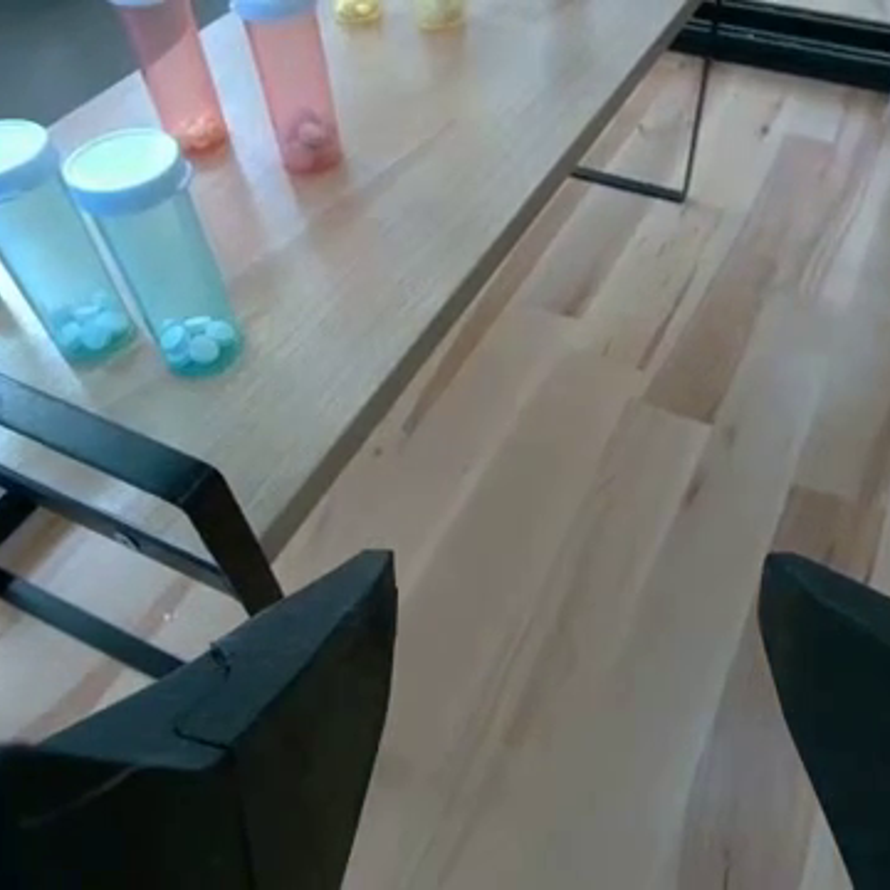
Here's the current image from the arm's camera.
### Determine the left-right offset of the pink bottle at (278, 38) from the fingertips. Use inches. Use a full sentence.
Seen from the wrist camera, the pink bottle at (278, 38) is offset from the fingertips by 3.4 in to the left.

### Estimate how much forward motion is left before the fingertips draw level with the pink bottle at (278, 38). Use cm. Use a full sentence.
To be level with the pink bottle at (278, 38), the gripper must still advance 18.1 cm.

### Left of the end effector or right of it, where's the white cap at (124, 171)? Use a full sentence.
The white cap at (124, 171) lies to the gripper's left.

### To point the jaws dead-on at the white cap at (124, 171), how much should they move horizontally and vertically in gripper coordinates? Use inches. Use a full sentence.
To center the white cap at (124, 171) on the tool axis, the gripper moves 4.2 in to the left and 2.1 in up.

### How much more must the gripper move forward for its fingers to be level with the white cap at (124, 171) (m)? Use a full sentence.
The white cap at (124, 171) lies ahead of the gripper tips, along the gripper axis, by 0.106 m.

